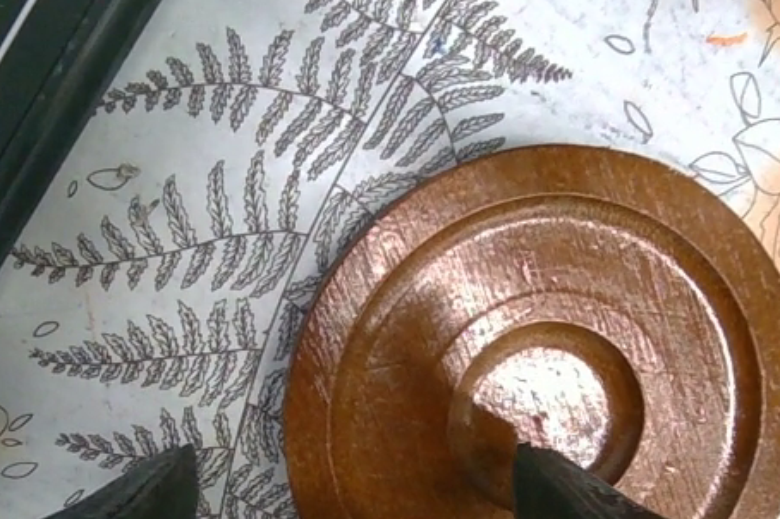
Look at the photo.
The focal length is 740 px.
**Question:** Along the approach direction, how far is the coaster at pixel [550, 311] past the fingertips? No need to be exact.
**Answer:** 1 inch.

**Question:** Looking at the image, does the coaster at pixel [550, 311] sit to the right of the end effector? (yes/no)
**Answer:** Yes.

